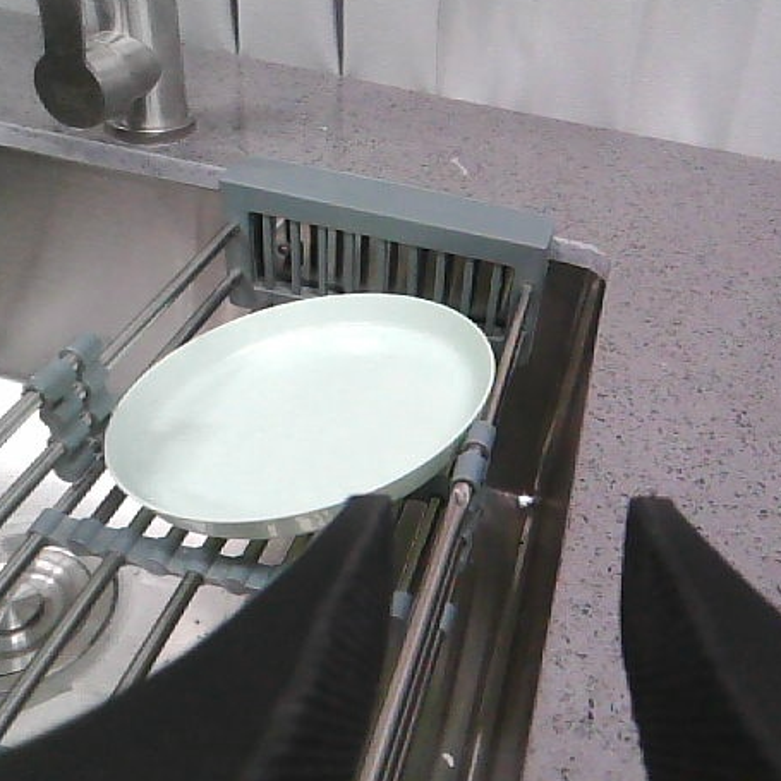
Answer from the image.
[request] Would a small leftward step of the gripper, as seen by the wrist camera, shrink its side-to-side gap to the faucet?
[reply] yes
[request] Pushing the faucet rightward: does that bring it nearer the image centre?
[reply] yes
